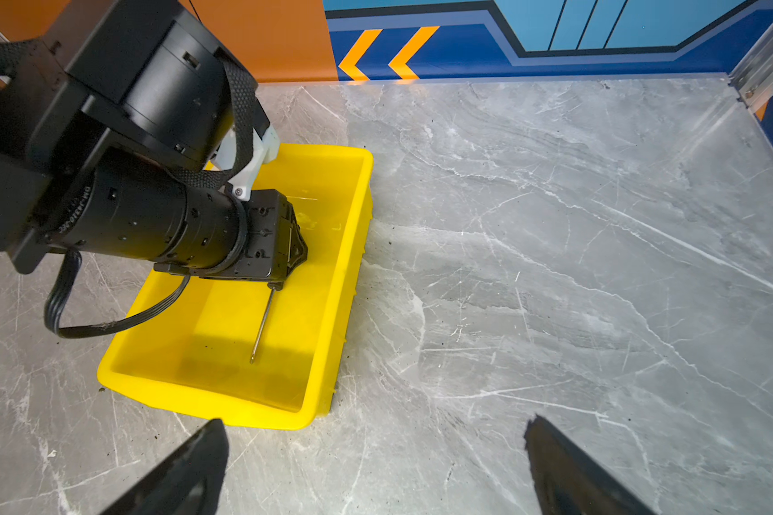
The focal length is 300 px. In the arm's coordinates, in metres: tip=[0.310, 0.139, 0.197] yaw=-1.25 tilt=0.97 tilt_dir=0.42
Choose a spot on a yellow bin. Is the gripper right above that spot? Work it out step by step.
Yellow bin: at (174, 363)
Going straight down, the gripper lands at: (403, 435)
Error right in the picture ≈ -0.219 m
Error up in the picture ≈ 0.058 m
Picture right, in the arm's axes = (cos(yaw), sin(yaw)) = (cos(-1.25), sin(-1.25)) = (0.315, -0.949)
Picture up, in the arm's axes = (-sin(yaw), cos(yaw)) = (0.949, 0.315)
Move = error right * picture right + error up * picture up = -0.219 * (0.315, -0.949) + 0.058 * (0.949, 0.315) = (-0.014, 0.226) m
New position = tip + move = (0.310, 0.139) + (-0.014, 0.226) = (0.296, 0.365) m
Length of the move = sqrt((-0.014)^2 + 0.226^2) = 0.226 m
Lined up (within 0.02 m)? 0.226 >= 0.02, so no
